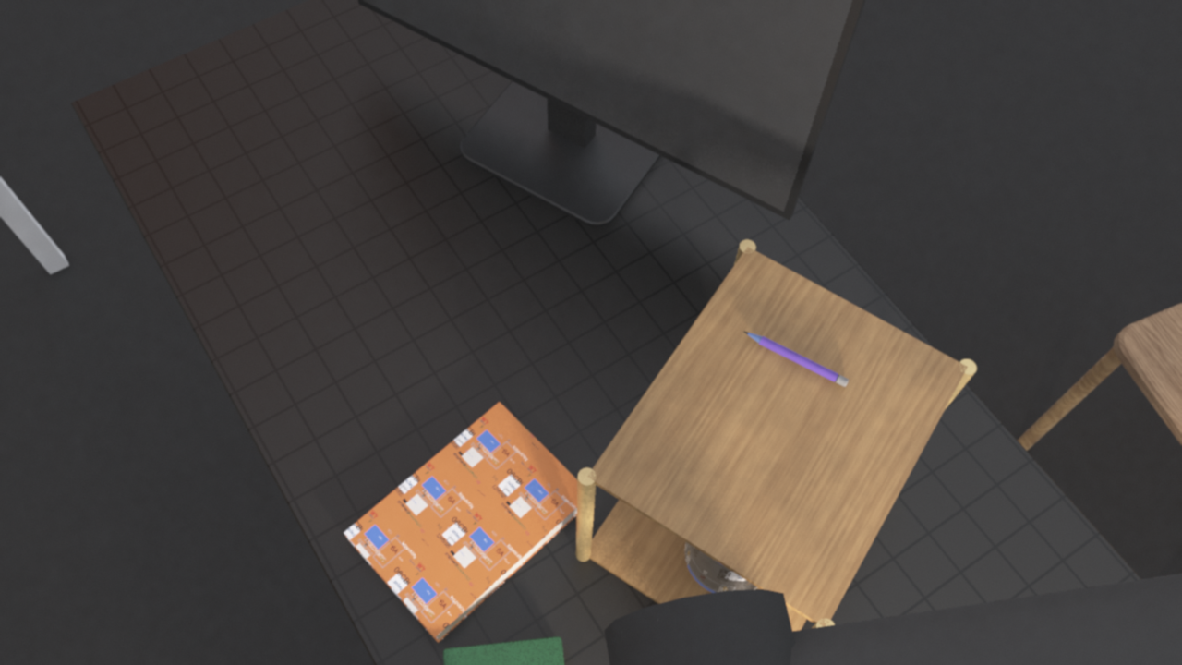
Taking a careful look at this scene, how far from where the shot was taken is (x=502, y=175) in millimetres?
1267

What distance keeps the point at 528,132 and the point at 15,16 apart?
6.483ft

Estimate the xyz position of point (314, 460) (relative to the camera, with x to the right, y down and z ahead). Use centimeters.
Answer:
(-29.4, 13.6, 110.3)

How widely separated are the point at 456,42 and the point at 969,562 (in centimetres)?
82.0

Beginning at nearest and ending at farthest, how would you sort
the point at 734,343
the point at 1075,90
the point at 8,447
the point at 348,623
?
the point at 734,343, the point at 348,623, the point at 8,447, the point at 1075,90

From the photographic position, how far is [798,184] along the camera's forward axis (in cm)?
110.0

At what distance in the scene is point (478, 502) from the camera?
1057 millimetres

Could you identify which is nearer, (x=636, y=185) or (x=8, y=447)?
(x=636, y=185)

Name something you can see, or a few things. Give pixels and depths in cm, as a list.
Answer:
- pen [800,359]: 90.1 cm

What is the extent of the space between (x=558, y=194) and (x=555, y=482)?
1.219 feet

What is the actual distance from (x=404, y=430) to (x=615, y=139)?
0.453 m

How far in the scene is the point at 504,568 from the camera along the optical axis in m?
1.027

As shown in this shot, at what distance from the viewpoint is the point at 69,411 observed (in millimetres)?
2120

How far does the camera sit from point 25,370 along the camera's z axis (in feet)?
7.088

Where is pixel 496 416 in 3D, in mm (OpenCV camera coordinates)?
(-100, 89, 1102)

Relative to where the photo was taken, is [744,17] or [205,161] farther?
[205,161]

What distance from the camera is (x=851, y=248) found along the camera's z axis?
7.677 ft

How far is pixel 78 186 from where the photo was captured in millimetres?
2378
